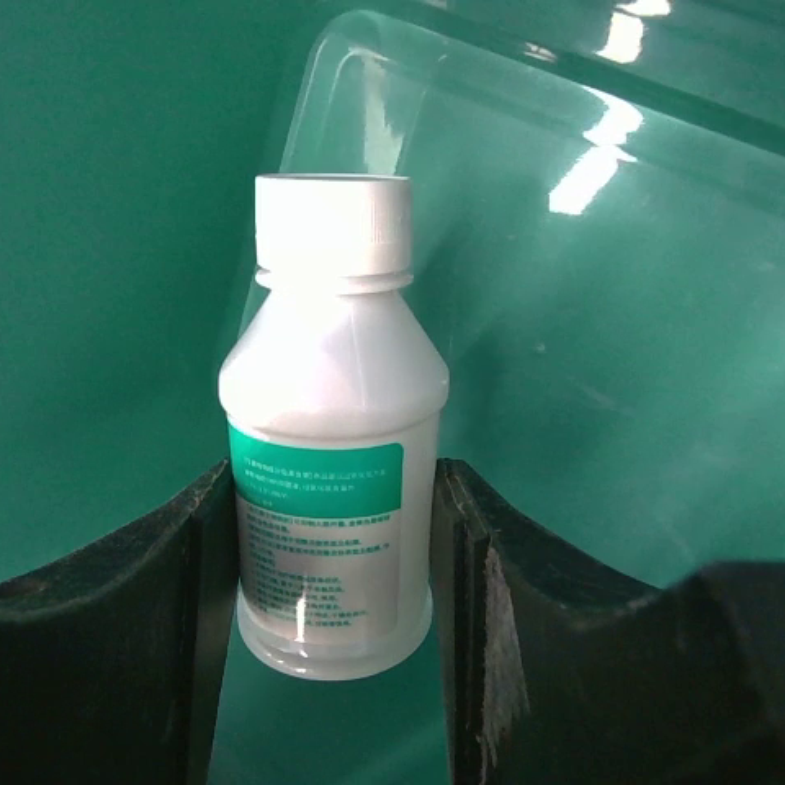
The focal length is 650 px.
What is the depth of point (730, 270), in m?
0.168
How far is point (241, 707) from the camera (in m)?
0.152
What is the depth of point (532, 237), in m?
0.185
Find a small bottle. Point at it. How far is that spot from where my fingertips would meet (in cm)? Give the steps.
Where the fingertips would meet: at (340, 471), depth ≈ 14.9 cm
Small bottle: at (332, 383), depth ≈ 11.0 cm
Ahead = object depth − fingertip depth = 11.0 − 14.9 = -3.9 cm
Right of the fingertips ≈ 0.1 cm
Down from the fingertips ≈ -1.9 cm
Distance = √(ahead² + right² + down²) = √((-3.9)² + 0.1² + (-1.9)²) = 4.3 cm
